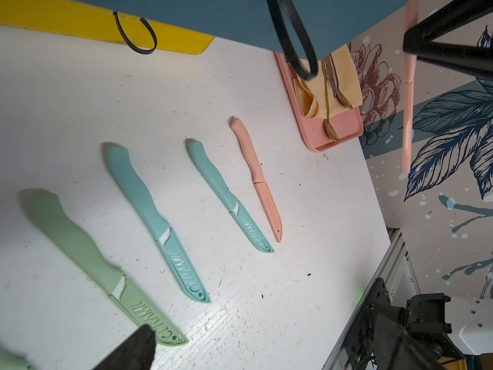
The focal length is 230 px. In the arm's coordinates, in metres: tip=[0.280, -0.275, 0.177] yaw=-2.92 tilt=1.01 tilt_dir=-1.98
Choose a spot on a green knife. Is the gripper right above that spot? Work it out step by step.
Green knife: pixel (39, 202)
Going straight down, the gripper lands at: (143, 301)
Offset right in the image ≈ -0.082 m
Offset up in the image ≈ 0.070 m
Image right, in the arm's axes = (cos(yaw), sin(yaw)) = (cos(-2.92), sin(-2.92)) = (-0.976, -0.220)
Image up, in the arm's axes = (-sin(yaw), cos(yaw)) = (0.220, -0.976)
Move = offset right × image right + offset up × image up = -0.082 × (-0.976, -0.220) + 0.070 × (0.220, -0.976) = (0.095, -0.050) m
Target = tip + move = (0.280, -0.275) + (0.095, -0.050) = (0.375, -0.325) m
Distance to move = √(0.095² + (-0.050)²) = 0.107 m
Lined up (within 0.02 m)? 0.107 ≥ 0.02, so no
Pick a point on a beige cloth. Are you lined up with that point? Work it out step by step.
Beige cloth: pixel (309, 90)
Going straight down, the gripper lands at: (143, 301)
Offset right in the image ≈ 0.229 m
Offset up in the image ≈ 0.324 m
Image right, in the arm's axes = (cos(yaw), sin(yaw)) = (cos(-2.92), sin(-2.92)) = (-0.976, -0.220)
Image up, in the arm's axes = (-sin(yaw), cos(yaw)) = (0.220, -0.976)
Move = offset right × image right + offset up × image up = 0.229 × (-0.976, -0.220) + 0.324 × (0.220, -0.976) = (-0.152, -0.367) m
Target = tip + move = (0.280, -0.275) + (-0.152, -0.367) = (0.128, -0.642) m
Distance to move = √((-0.152)² + (-0.367)²) = 0.397 m
Lined up (within 0.02 m)? 0.397 ≥ 0.02, so no
